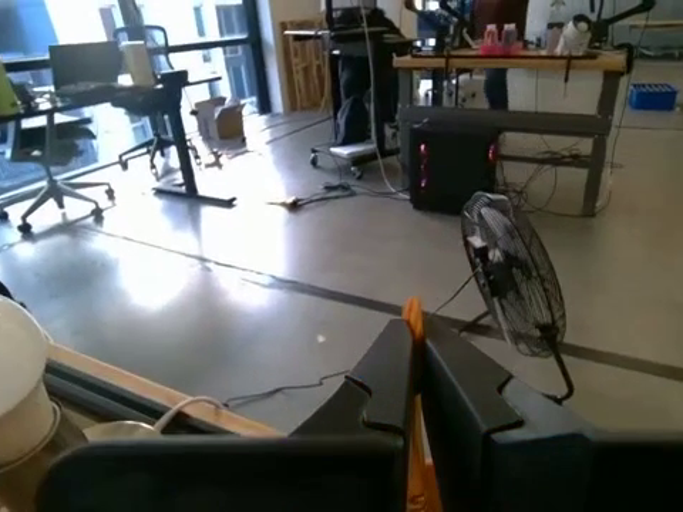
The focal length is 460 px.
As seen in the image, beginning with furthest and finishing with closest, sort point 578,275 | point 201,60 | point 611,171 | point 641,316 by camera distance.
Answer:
point 201,60 > point 611,171 > point 578,275 > point 641,316

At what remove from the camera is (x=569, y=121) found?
2369 mm

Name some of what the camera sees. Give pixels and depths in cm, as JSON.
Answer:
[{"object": "thin brush", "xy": [414, 316], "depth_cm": 10.5}]

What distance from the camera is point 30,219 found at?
3.057 metres

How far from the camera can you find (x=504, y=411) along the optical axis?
6.2 centimetres

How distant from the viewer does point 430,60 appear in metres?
2.638

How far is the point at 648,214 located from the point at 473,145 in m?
1.107

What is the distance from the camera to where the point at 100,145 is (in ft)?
11.747

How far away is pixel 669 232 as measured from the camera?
2304 millimetres

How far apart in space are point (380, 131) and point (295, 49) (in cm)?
220.0

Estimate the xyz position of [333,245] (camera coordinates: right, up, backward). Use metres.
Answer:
(-0.036, 0.056, -2.474)

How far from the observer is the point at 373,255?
234.3 cm

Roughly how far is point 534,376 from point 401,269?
2.879 feet

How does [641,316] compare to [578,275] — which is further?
[578,275]

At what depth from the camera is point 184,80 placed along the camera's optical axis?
2666mm

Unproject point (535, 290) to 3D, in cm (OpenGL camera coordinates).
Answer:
(55.2, -9.9, -127.2)

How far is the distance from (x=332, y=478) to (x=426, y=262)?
2.245m

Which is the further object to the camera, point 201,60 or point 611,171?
point 201,60
